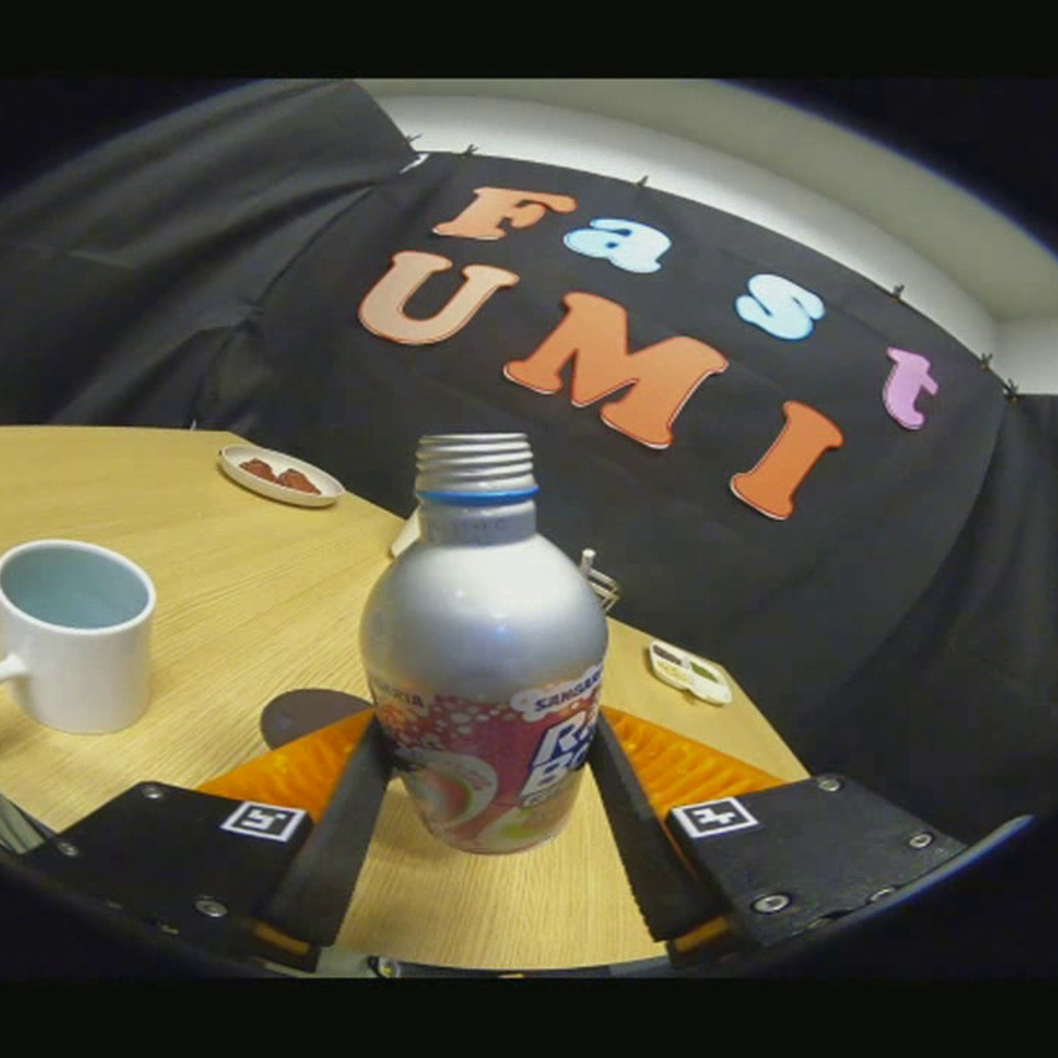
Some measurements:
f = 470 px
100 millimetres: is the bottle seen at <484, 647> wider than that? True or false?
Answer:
false
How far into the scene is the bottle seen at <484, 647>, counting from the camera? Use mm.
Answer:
That's 101 millimetres.
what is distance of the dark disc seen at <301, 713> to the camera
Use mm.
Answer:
278 millimetres or so.
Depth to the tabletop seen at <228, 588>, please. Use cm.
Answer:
Estimated at 38.7 centimetres.
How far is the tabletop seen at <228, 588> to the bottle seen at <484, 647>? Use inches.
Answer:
About 14.5 inches.
